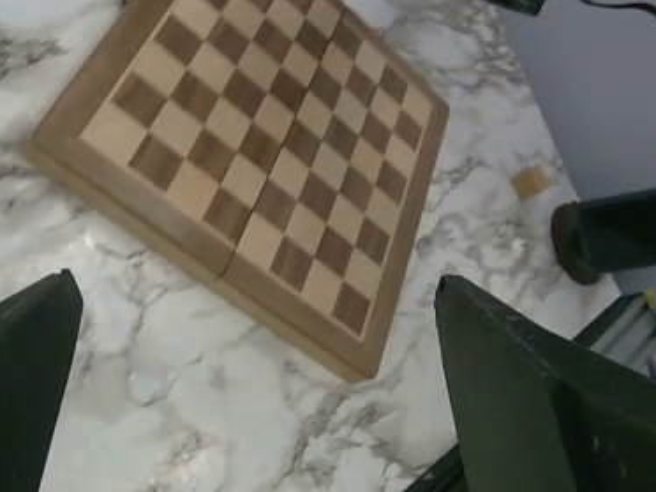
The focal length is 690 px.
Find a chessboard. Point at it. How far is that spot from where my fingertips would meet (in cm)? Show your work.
Where the fingertips would meet: at (255, 291), depth ≈ 14.9 cm
Chessboard: at (238, 124), depth ≈ 48.9 cm
Forward = object depth - fingertip depth = 48.9 - 14.9 = 34.0 cm
Right of the fingertips ≈ -2.6 cm
Down from the fingertips ≈ -7.5 cm
Straight-line distance = sqrt(forward^2 + right^2 + down^2) = sqrt(34.0^2 + (-2.6)^2 + (-7.5)^2) = 34.9 cm
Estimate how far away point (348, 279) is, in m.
0.509
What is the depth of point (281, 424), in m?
0.467
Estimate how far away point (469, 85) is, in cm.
73.5
